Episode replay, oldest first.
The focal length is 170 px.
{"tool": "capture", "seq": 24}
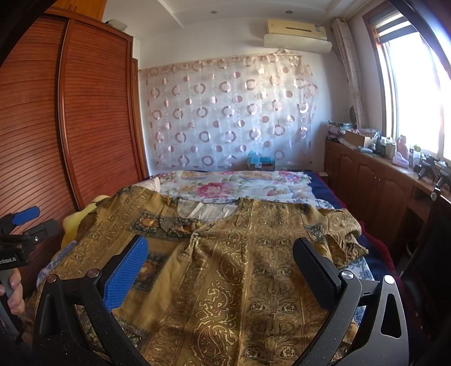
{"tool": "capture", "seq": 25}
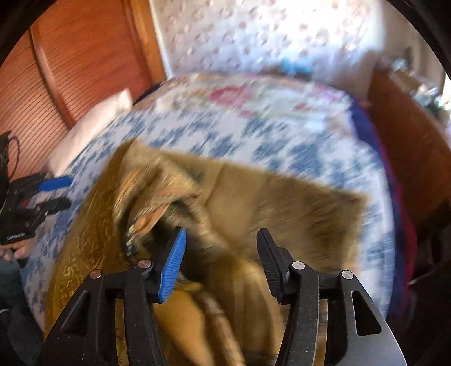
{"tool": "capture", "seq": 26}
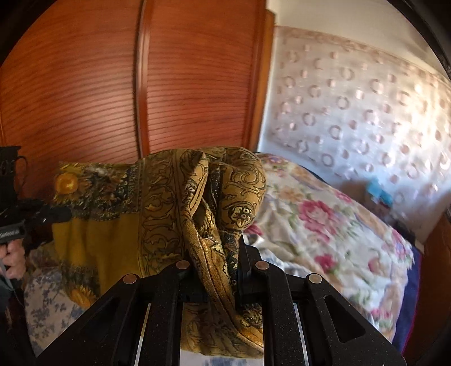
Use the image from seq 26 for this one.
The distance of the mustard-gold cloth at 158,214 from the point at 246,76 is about one thousand thirteen millimetres.
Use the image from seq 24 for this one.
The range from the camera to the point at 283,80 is one thousand six hundred ninety-two millimetres.
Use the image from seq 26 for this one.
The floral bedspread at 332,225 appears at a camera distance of seven hundred thirty-nine millimetres.
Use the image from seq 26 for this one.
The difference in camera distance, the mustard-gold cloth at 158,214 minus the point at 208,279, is fifty-four millimetres.
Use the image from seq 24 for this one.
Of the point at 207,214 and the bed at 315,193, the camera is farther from the bed at 315,193.
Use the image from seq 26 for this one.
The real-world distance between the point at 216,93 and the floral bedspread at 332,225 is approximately nine hundred five millimetres.
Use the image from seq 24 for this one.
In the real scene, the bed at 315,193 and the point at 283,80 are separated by one thousand four hundred sixty-four millimetres, point to point.
